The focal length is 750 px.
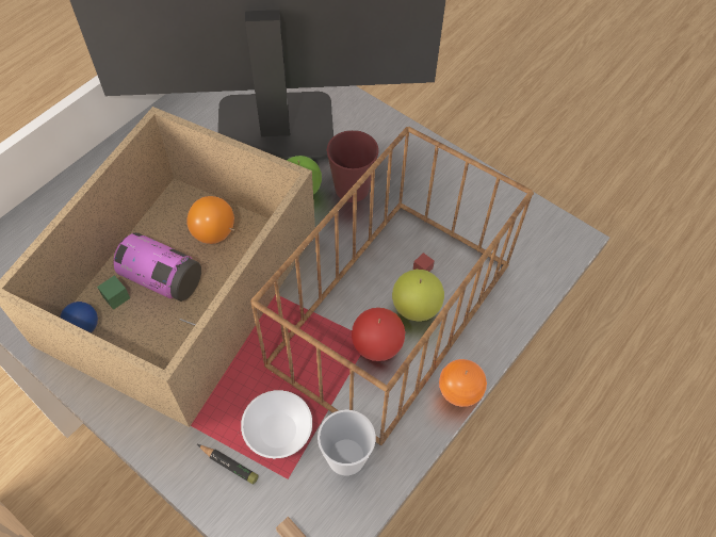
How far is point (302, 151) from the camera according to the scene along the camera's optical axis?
140.8 cm

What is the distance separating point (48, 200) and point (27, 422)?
855 mm

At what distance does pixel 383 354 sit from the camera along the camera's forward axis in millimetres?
1145

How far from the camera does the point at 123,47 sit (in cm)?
125.6

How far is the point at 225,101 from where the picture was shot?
4.834 ft

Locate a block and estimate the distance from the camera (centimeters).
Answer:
(113, 292), 121.1 centimeters

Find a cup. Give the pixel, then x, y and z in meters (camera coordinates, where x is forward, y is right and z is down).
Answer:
(346,441), at (1.118, -0.017, 0.257)

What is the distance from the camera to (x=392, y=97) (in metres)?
2.593

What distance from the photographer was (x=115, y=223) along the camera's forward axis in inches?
49.57

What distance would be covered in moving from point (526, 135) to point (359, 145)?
1.323m

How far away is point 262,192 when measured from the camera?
4.177 feet

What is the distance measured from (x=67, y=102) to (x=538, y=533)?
142.2 centimetres

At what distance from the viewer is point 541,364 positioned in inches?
81.32

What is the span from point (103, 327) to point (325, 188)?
45.7 centimetres

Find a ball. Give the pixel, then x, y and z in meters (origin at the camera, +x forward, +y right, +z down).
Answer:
(81,315), at (1.165, -0.429, 0.074)

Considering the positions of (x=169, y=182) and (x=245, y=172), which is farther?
(x=169, y=182)

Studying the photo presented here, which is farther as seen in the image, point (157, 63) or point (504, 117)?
point (504, 117)

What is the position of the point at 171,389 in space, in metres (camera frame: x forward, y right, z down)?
(1.009, -0.251, 0.162)

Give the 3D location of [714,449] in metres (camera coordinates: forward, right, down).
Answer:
(1.947, 0.916, 0.464)

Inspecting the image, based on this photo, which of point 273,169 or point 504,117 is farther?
point 504,117

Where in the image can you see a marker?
(230, 465)
